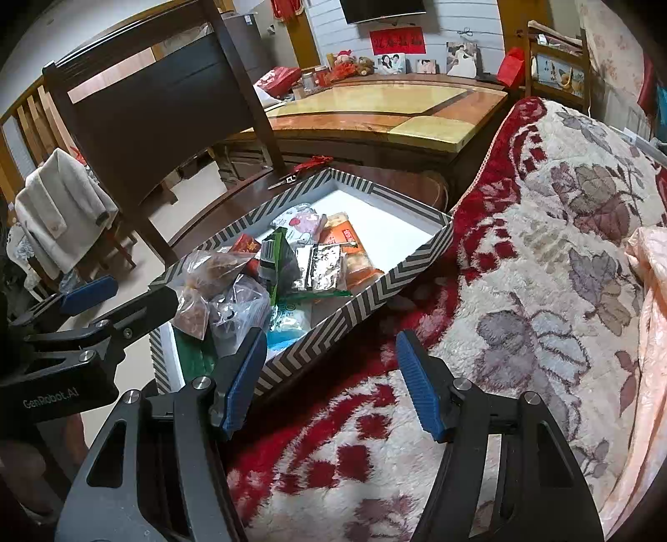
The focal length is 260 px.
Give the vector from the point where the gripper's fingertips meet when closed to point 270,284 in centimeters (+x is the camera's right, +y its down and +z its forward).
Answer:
(-5.3, -2.6, 9.0)

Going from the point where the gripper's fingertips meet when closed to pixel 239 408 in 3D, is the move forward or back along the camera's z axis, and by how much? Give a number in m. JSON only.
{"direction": "back", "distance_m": 0.056}

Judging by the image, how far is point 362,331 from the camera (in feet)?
0.778

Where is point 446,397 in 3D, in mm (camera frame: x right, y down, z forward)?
(38, 41, 71)

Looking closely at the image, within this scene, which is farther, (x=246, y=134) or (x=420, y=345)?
(x=246, y=134)

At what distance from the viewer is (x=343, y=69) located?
1728 mm

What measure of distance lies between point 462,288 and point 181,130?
20.33 inches

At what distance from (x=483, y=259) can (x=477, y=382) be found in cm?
14.1

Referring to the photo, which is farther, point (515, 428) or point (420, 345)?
point (420, 345)

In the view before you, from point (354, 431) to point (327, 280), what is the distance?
0.126 meters

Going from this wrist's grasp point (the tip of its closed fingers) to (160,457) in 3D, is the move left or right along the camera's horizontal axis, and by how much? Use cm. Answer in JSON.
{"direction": "left", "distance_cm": 5.7}

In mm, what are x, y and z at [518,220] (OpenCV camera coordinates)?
(252, -70, 271)

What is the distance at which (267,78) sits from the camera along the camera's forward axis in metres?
1.252

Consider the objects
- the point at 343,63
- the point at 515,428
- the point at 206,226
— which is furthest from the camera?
the point at 343,63

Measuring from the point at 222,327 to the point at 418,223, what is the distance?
23.5 cm

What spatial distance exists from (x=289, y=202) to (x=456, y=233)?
237 millimetres

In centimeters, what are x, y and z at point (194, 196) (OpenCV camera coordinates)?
(-102.4, -57.3, 169.6)

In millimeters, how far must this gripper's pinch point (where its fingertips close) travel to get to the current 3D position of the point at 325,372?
105

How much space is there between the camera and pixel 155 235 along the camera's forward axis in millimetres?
393

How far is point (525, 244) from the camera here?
0.243 meters

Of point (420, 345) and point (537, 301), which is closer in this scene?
point (420, 345)

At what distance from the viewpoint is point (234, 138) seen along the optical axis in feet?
3.324

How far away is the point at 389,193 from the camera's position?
29.3 centimetres

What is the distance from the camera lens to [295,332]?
0.673ft

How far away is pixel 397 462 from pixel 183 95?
1.990ft

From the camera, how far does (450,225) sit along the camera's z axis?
22.9 cm

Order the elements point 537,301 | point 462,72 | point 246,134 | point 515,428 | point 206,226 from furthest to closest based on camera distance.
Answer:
point 462,72, point 246,134, point 206,226, point 537,301, point 515,428
